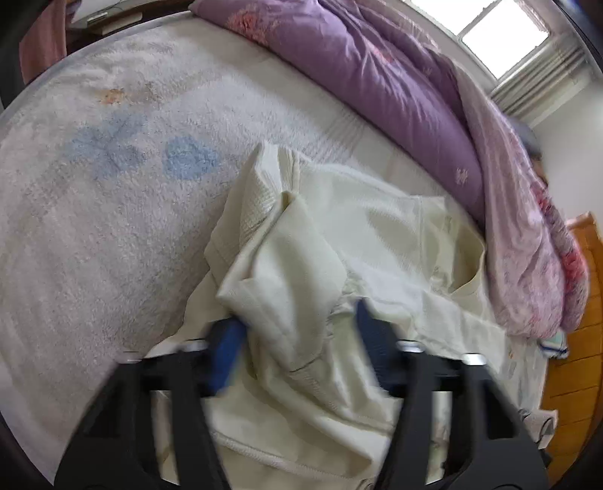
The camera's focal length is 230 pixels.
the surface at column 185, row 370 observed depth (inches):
2.4
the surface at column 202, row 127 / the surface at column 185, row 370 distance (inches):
8.8
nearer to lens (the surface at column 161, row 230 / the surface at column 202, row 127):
surface at column 161, row 230
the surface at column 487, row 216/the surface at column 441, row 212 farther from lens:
surface at column 487, row 216
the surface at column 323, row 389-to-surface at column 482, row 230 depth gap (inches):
10.7
